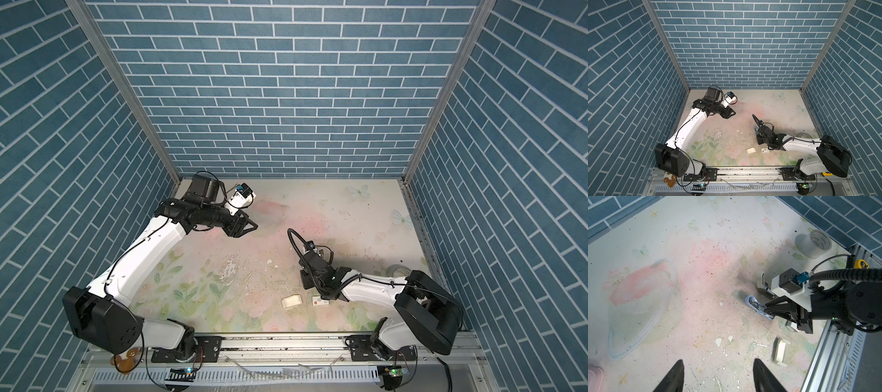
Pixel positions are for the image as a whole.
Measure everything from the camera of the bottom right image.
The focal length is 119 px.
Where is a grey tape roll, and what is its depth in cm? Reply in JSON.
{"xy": [813, 244], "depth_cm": 42.7}
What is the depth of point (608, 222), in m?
0.386
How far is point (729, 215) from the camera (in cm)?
46.5
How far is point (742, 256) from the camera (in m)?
0.418
